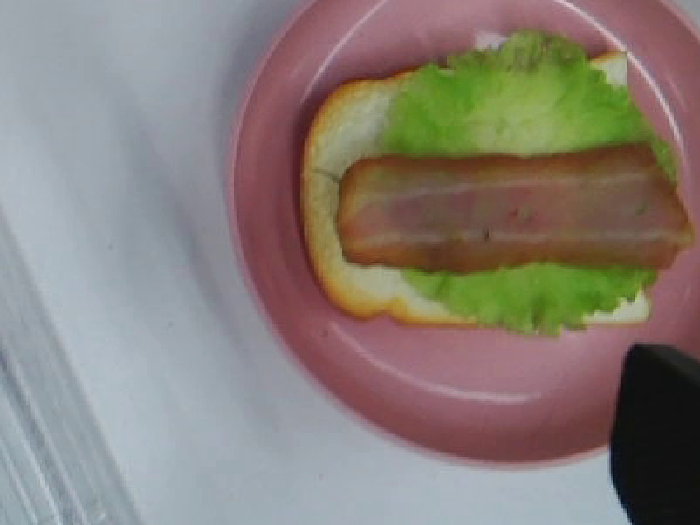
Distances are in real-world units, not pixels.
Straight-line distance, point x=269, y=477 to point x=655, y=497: 251 millimeters.
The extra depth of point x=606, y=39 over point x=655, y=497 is 240 millimeters.
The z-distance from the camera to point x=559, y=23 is 358 millimeters.
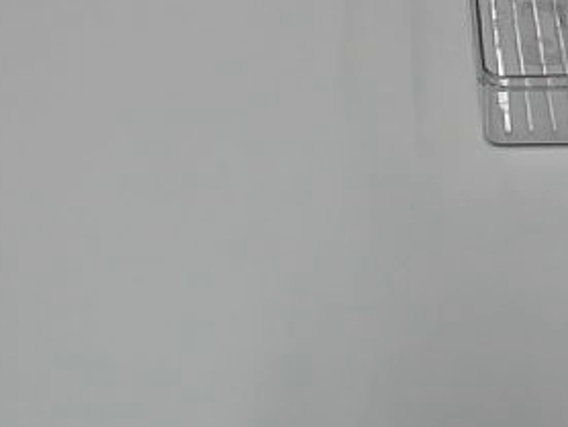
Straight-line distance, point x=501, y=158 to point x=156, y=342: 178 millimeters.
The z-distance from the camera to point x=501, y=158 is 464 millimeters.
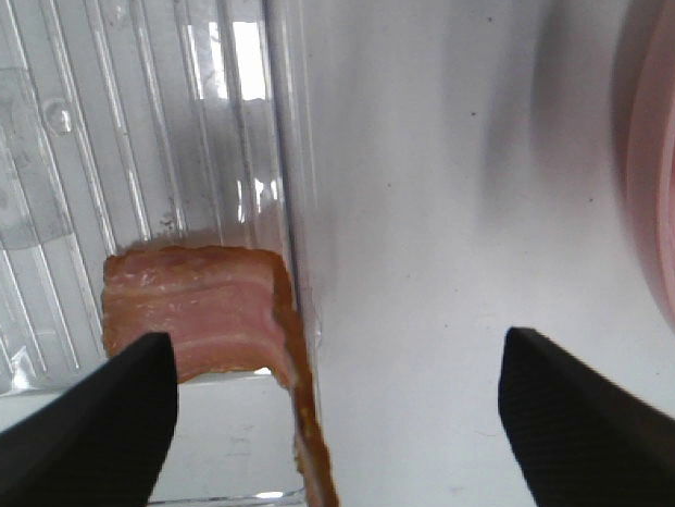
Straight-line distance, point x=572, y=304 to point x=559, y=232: 28 millimeters.
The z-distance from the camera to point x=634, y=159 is 144 millimeters.
